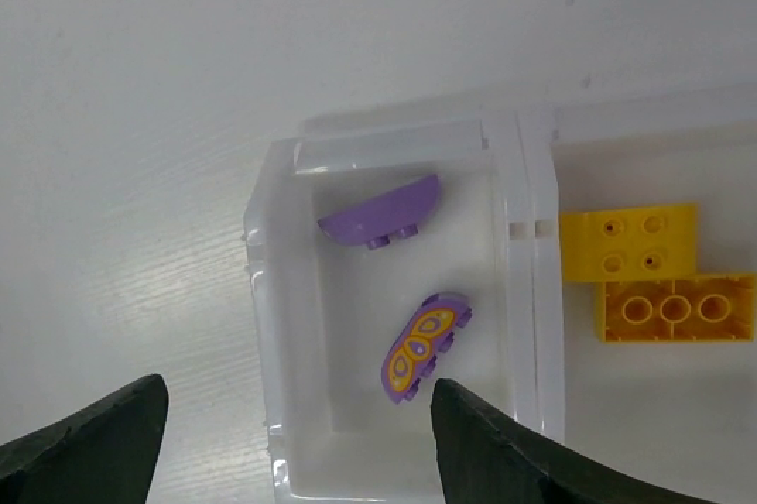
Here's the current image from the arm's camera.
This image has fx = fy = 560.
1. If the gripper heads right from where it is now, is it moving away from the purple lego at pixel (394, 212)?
No.
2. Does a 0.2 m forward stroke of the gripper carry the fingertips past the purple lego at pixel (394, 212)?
Yes.
